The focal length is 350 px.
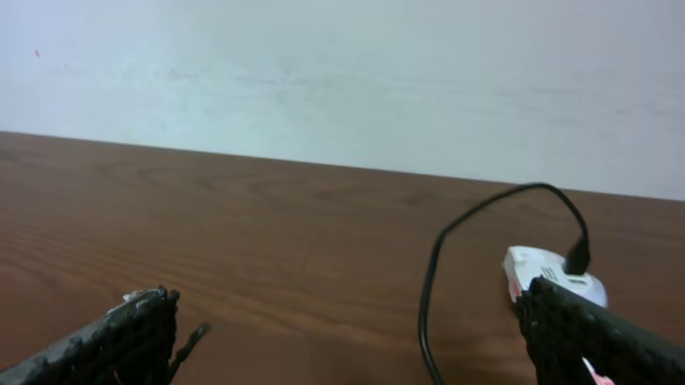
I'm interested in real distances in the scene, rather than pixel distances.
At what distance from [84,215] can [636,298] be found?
0.676 m

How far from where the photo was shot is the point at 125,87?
623 mm

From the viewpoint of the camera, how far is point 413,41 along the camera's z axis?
1.643 ft

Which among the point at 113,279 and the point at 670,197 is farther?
the point at 670,197

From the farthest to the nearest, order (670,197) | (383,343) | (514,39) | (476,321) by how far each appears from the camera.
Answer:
(670,197), (514,39), (476,321), (383,343)

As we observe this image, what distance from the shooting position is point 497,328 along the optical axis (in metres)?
0.320

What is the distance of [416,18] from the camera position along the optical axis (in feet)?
1.595

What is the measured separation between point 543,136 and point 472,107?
0.388ft

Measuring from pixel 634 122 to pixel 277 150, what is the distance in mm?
555

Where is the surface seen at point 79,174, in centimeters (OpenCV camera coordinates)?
(-43.9, -2.7, 58.2)

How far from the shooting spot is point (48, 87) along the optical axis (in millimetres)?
654

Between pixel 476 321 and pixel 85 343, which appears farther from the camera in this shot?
pixel 476 321

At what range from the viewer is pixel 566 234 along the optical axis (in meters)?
0.443

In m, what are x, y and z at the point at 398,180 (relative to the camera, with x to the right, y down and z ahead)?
(0.097, -0.018, 0.571)

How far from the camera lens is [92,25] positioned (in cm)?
58.0

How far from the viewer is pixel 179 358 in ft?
0.943

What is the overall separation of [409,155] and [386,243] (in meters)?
0.211

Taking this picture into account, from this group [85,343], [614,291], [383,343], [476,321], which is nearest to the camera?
[85,343]

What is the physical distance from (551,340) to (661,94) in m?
0.582

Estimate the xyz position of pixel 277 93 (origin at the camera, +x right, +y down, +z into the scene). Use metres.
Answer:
(-0.102, -0.162, 0.577)

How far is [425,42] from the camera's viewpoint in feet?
1.636

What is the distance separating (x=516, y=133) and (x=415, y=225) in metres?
0.232
